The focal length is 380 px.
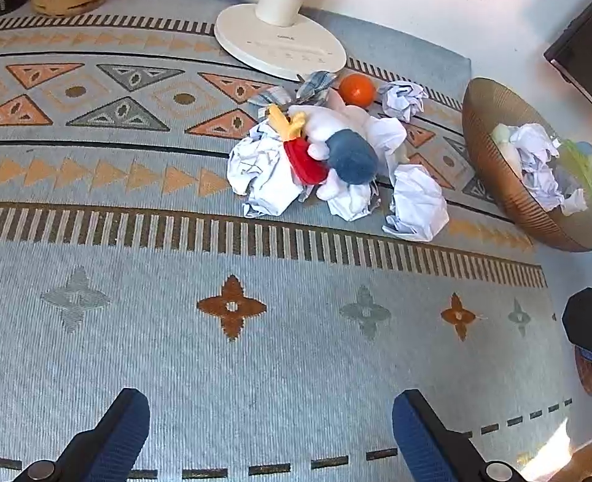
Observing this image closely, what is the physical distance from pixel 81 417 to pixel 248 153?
0.665 feet

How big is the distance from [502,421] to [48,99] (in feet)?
1.616

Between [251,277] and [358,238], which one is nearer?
[251,277]

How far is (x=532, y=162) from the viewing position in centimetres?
38.5

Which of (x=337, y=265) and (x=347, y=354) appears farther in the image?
(x=337, y=265)

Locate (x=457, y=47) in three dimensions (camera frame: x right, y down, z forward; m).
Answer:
(0.265, -0.323, 0.520)

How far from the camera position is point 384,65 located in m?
0.484

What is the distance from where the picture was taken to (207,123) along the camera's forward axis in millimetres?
308

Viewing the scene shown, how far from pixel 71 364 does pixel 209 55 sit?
0.324 metres

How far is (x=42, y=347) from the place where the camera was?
0.585 feet

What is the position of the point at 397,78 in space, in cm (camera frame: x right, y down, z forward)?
(14.2, -22.8, 48.0)

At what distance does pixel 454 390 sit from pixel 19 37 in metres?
0.554

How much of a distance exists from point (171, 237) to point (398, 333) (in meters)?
0.181

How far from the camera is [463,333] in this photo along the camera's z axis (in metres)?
0.303

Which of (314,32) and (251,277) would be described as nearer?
(251,277)

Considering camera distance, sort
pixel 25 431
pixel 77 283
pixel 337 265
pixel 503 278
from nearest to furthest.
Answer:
pixel 25 431, pixel 77 283, pixel 337 265, pixel 503 278

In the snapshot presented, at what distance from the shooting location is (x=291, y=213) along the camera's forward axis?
29.1 centimetres

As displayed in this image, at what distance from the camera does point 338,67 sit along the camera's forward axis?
0.401 metres

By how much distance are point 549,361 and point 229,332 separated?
1.165 ft

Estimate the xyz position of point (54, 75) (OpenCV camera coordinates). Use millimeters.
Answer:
(-219, -165, 278)

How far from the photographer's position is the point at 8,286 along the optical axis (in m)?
0.186

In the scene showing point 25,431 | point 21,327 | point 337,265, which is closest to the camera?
point 25,431

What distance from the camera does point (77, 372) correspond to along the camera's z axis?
18.1 cm
